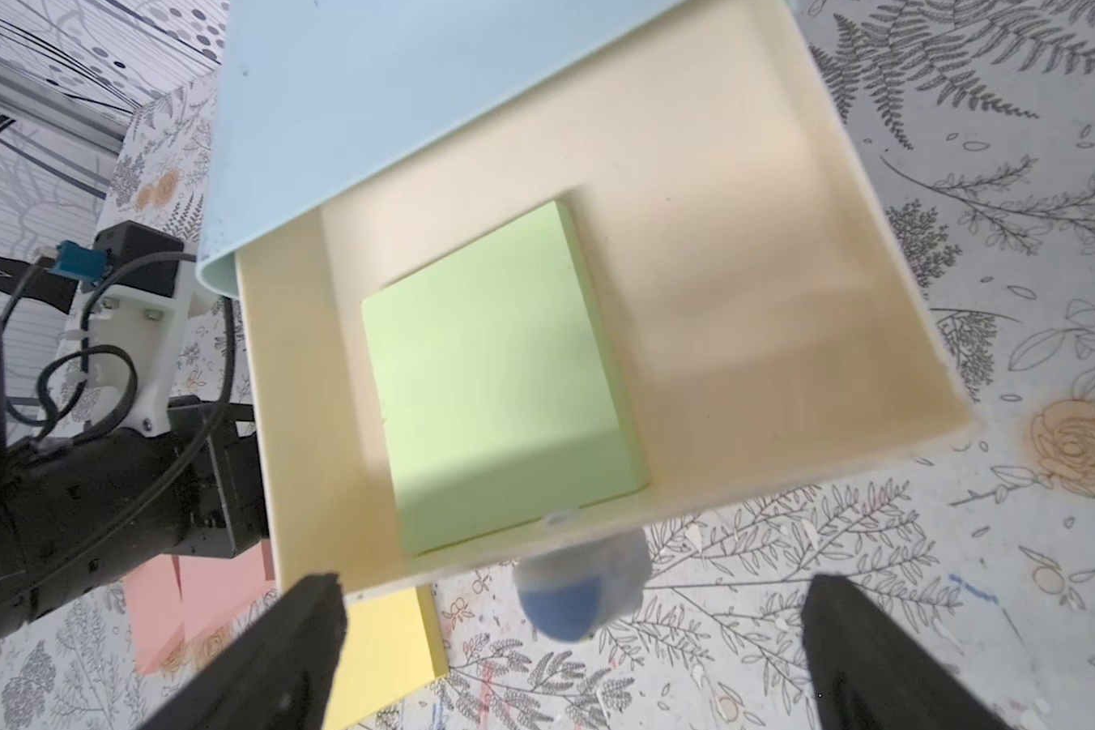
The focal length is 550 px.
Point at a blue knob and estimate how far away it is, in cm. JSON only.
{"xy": [581, 589], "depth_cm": 11.6}
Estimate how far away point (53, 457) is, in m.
0.215
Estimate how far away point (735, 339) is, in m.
0.138
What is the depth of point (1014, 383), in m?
0.195
